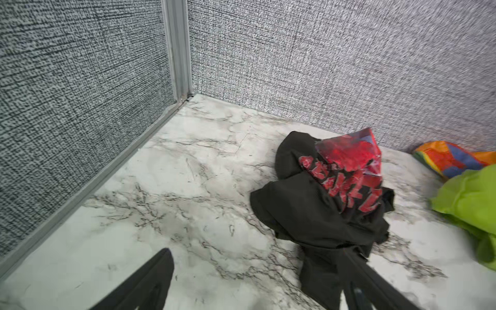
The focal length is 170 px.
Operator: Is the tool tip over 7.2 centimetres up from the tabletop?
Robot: Yes.
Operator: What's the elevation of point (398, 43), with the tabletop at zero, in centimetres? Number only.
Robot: 21.4
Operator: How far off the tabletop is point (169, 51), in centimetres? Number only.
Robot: 8.8
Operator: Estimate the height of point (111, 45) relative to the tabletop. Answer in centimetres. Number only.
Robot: 13.2
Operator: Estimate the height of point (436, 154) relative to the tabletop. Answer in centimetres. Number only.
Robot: 3.5
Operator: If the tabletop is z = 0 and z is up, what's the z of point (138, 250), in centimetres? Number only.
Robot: 0.0
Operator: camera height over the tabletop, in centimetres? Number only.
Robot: 25.2
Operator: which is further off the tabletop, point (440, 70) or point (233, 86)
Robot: point (440, 70)
